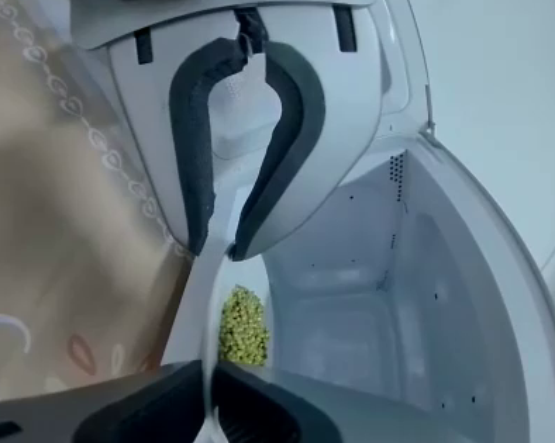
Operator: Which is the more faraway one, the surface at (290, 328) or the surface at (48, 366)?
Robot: the surface at (290, 328)
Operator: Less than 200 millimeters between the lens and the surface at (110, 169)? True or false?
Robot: true
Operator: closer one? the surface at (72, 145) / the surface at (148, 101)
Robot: the surface at (148, 101)
